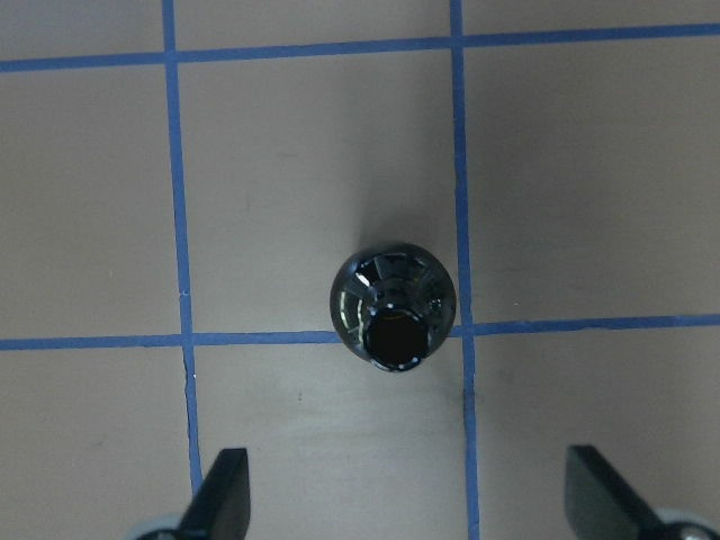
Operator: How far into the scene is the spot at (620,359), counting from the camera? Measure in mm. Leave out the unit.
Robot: 448
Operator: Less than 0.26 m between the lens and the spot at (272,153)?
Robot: nope
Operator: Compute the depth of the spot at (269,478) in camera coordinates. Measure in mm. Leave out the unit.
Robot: 461
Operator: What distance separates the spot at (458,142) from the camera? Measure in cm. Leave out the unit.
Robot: 43.8
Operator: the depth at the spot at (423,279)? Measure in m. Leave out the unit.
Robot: 0.287
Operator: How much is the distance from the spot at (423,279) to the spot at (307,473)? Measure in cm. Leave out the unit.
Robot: 26.0
